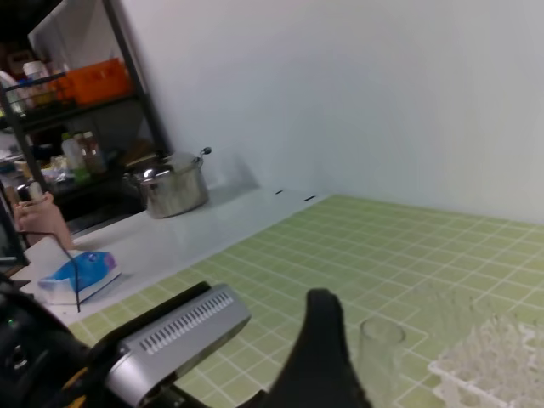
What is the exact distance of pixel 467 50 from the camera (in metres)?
0.86

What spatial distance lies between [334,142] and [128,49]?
1.14m

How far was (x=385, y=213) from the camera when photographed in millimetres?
1096

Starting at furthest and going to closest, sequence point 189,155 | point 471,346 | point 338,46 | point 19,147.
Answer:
point 19,147
point 189,155
point 338,46
point 471,346

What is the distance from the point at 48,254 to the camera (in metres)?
1.17

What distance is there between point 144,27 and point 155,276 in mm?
1113

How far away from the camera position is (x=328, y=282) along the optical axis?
86.0 centimetres

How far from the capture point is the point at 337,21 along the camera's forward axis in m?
1.08

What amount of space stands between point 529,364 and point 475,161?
540 millimetres

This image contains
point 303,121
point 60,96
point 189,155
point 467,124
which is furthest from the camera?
point 60,96

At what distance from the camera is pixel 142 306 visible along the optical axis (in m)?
0.97

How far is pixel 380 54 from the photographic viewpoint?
1.02 m

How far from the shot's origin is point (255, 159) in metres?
1.57

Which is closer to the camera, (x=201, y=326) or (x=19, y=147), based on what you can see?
(x=201, y=326)

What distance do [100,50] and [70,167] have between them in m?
0.56

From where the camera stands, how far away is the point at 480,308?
68.5 cm

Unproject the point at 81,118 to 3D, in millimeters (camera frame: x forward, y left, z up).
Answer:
(2259, 789, 435)

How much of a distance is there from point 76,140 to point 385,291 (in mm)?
1643

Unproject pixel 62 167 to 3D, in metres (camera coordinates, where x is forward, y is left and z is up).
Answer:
(2.120, 0.817, 0.211)

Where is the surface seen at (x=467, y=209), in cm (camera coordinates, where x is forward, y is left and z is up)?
(99.2, -39.1, 1.8)

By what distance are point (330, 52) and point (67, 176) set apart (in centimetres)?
137.1

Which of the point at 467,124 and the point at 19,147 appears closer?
the point at 467,124

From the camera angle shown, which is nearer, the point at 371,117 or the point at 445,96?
the point at 445,96
